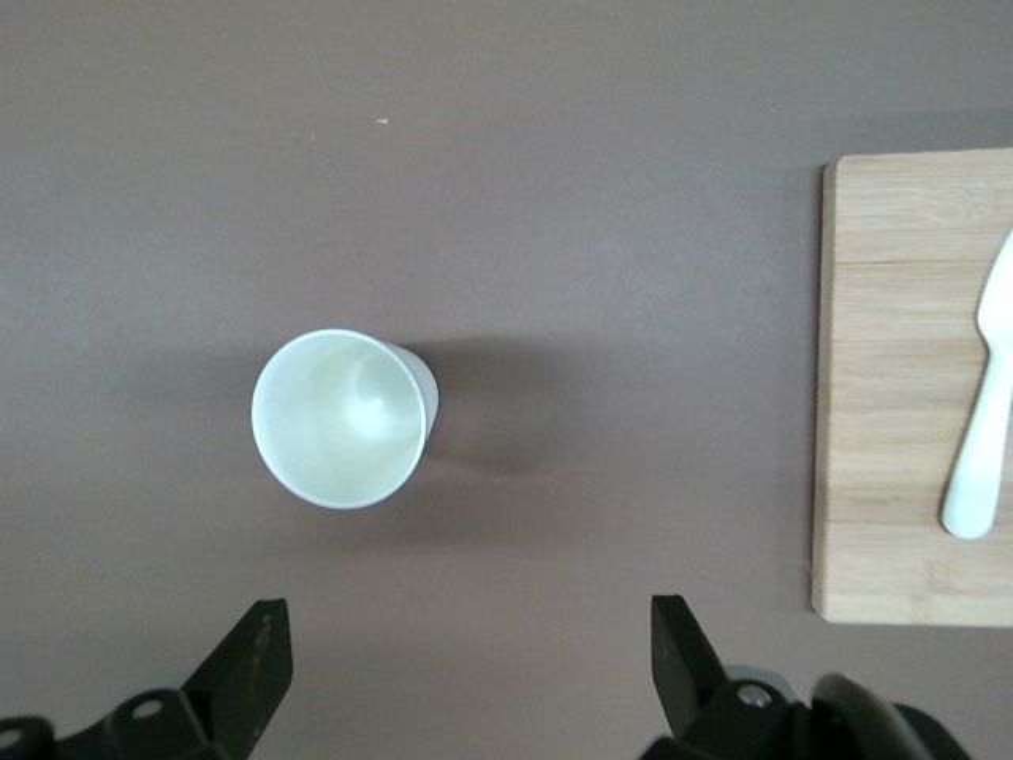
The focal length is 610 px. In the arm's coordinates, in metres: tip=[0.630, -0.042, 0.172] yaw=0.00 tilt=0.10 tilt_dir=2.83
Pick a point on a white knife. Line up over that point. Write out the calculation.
White knife: pixel (985, 428)
Where the gripper would land: (516, 465)
Gap right in the image ≈ 0.234 m
Gap up in the image ≈ 0.022 m
Image right, in the arm's axes = (cos(yaw), sin(yaw)) = (cos(0.00), sin(0.00)) = (1.000, 0.000)
Image up, in the arm's axes = (-sin(yaw), cos(yaw)) = (0.000, 1.000)
Move = gap right × image right + gap up × image up = 0.234 × (1.000, 0.000) + 0.022 × (0.000, 1.000) = (0.234, 0.022) m
Goal = tip + move = (0.630, -0.042) + (0.234, 0.022) = (0.864, -0.020) m
Distance to move = √(0.234² + 0.022²) = 0.235 m
Already lined up (within 0.02 m)? 0.235 ≥ 0.02, so no
